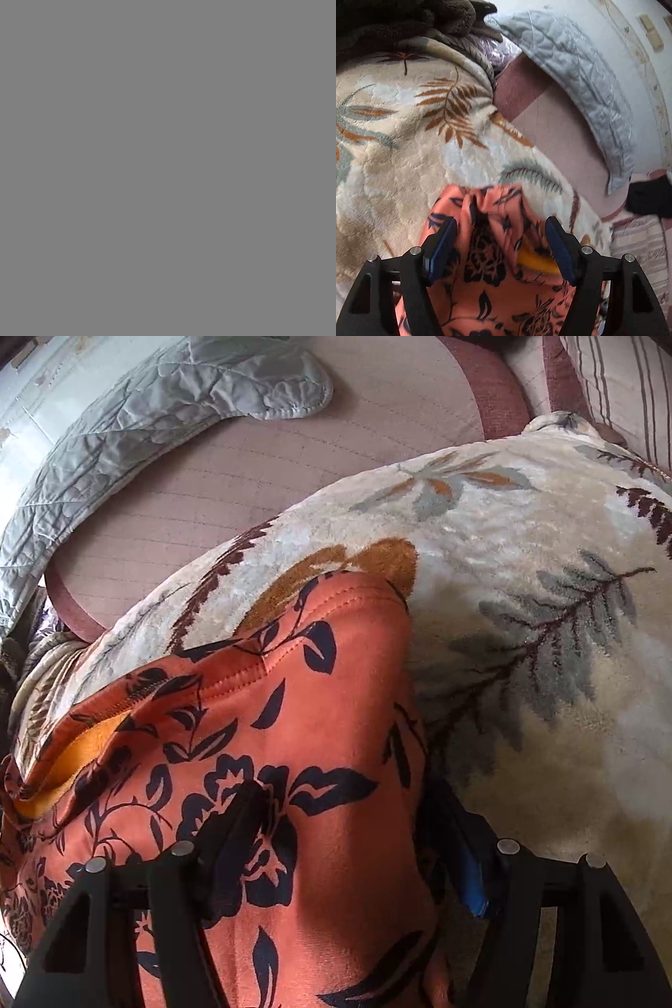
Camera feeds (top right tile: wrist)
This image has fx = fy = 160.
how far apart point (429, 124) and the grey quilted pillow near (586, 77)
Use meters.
about 0.30 meters
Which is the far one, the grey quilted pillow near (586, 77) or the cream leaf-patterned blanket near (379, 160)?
the grey quilted pillow
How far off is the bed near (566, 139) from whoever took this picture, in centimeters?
about 40 centimeters
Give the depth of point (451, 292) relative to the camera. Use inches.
about 4 inches
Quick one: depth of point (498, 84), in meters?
about 0.36 meters
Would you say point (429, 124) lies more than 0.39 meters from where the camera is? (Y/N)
N
